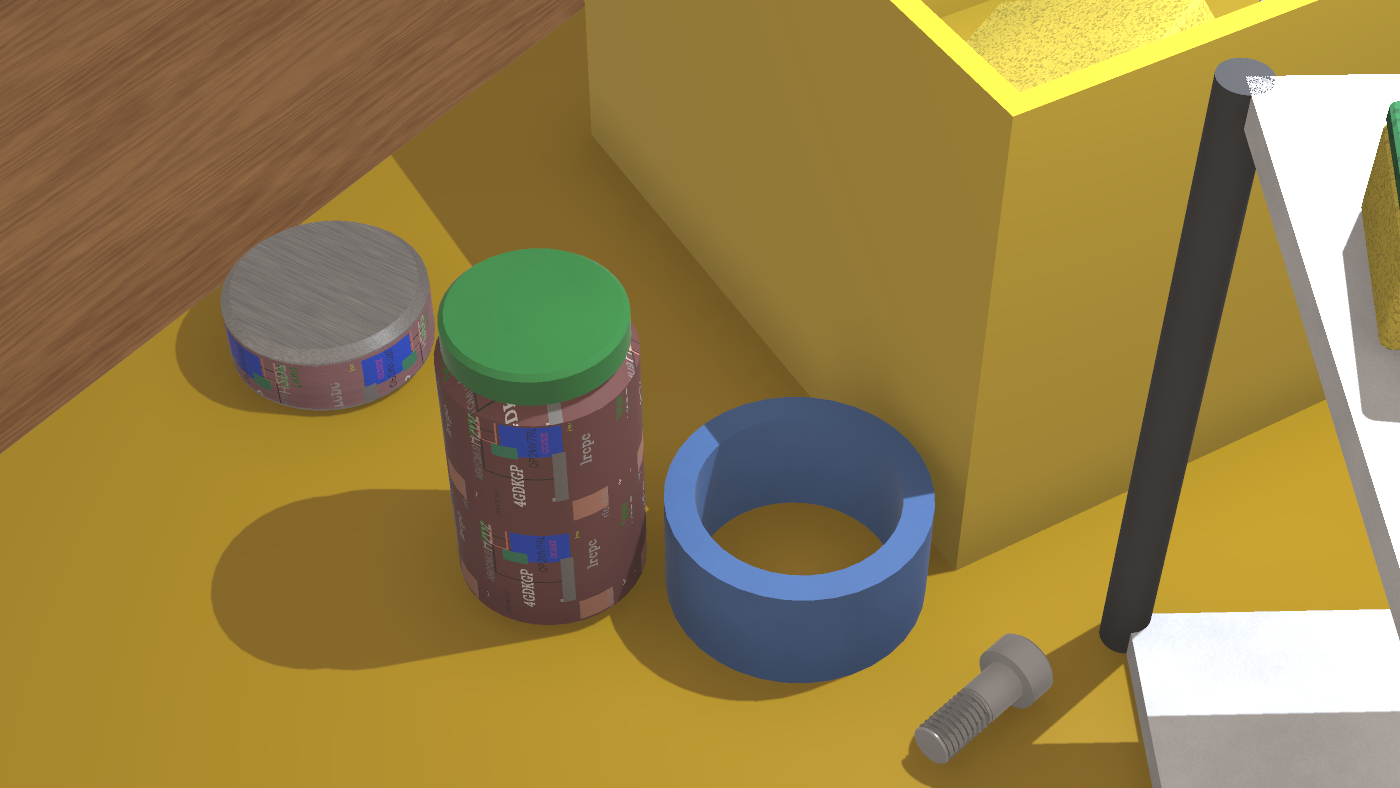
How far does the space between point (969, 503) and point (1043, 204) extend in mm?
140

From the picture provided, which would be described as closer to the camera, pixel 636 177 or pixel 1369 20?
pixel 1369 20

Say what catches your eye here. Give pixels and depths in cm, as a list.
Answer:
- bolt (987, 696): 76.6 cm

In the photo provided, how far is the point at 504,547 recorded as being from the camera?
0.78 metres

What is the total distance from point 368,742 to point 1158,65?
0.36 m

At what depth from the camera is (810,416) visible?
2.694 feet

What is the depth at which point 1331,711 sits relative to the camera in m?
0.77

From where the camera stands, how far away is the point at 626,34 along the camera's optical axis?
929 mm

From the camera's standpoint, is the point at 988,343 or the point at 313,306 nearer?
the point at 988,343

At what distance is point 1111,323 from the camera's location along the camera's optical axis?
775 millimetres

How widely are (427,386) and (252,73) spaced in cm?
156.1

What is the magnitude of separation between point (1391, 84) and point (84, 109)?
1.93m

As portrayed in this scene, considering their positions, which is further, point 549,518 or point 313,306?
point 313,306

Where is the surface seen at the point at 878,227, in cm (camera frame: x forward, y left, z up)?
(78.3, -6.4, 6.0)

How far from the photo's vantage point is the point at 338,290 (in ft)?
2.92

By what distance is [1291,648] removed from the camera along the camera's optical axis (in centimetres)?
78.9

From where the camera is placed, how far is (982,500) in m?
0.81

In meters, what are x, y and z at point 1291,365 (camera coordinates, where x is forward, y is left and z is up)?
(0.860, -0.233, 0.011)
